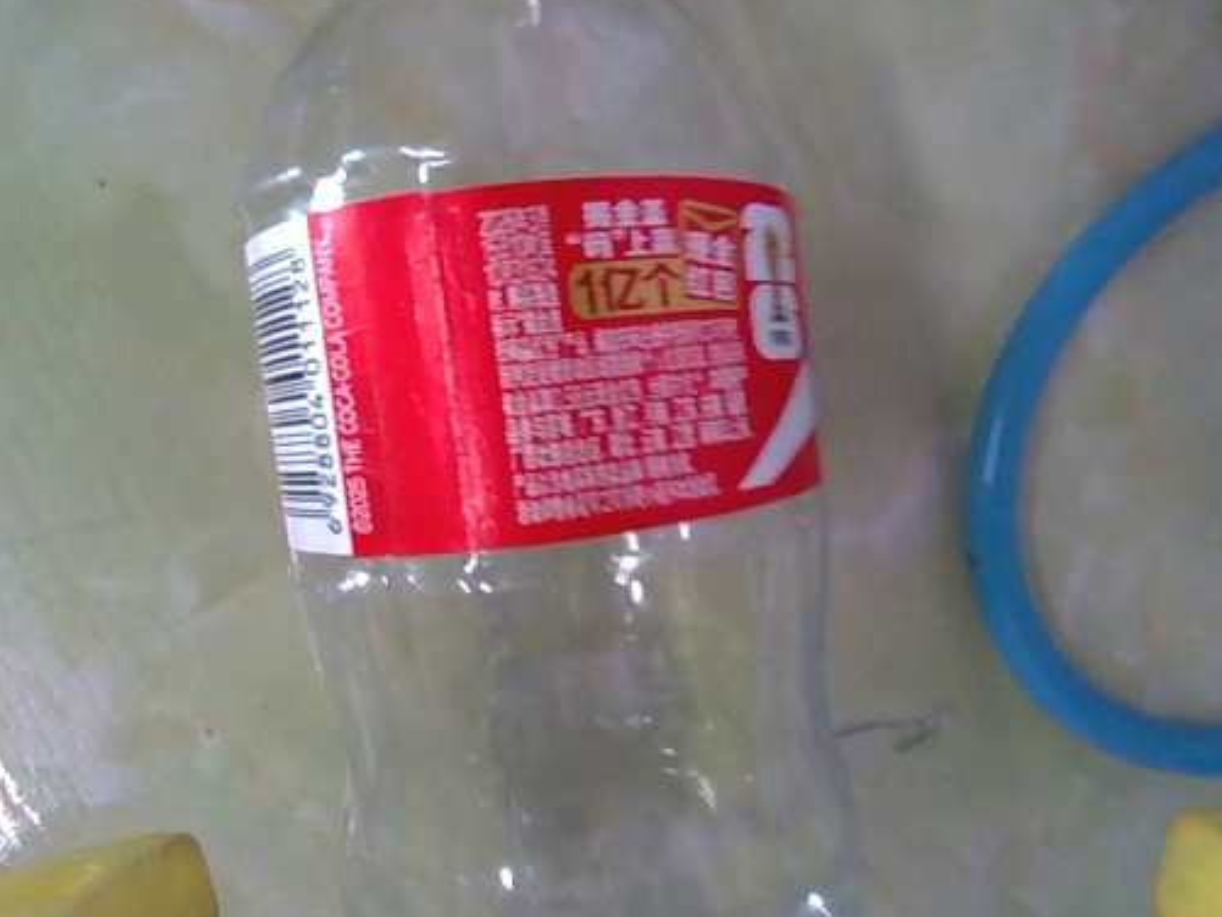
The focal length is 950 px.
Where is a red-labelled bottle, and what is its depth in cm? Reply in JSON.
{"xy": [550, 618], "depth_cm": 8.6}
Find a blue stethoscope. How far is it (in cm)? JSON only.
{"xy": [1084, 703], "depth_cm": 16.0}
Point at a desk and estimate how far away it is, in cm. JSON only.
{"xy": [74, 276], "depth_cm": 12.9}
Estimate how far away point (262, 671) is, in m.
0.140
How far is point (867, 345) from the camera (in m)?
0.151
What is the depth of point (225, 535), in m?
0.137
